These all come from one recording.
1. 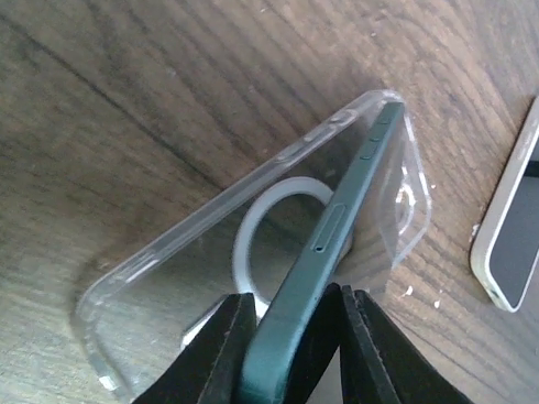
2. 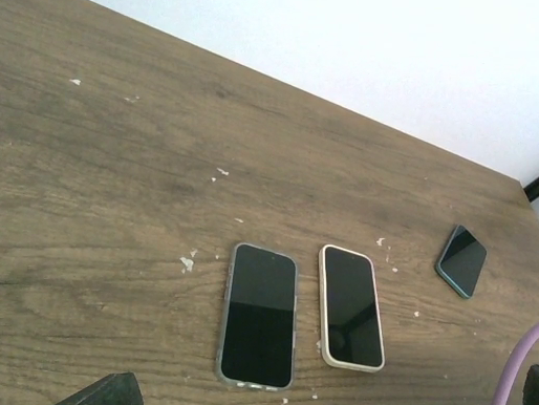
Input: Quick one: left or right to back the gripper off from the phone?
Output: left
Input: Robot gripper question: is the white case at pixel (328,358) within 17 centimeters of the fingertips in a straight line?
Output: No
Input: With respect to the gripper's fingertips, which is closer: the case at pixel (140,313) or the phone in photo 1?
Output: case
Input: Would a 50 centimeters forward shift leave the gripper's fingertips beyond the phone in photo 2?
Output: Yes
